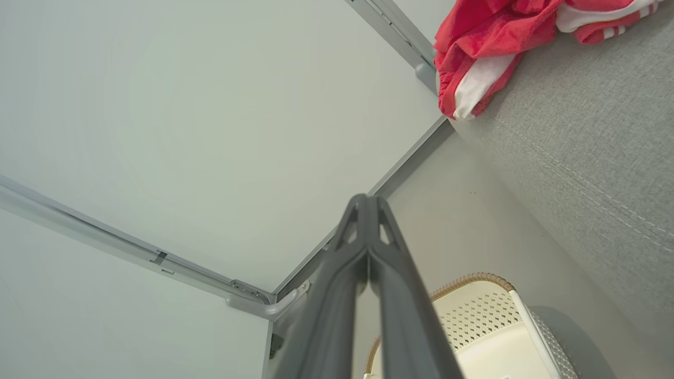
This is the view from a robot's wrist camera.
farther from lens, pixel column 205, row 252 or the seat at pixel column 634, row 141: pixel column 205, row 252
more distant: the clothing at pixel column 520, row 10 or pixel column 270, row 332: pixel column 270, row 332
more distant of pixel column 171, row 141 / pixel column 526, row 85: pixel column 171, row 141
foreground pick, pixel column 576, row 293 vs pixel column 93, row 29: pixel column 576, row 293
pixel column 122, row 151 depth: 871 millimeters
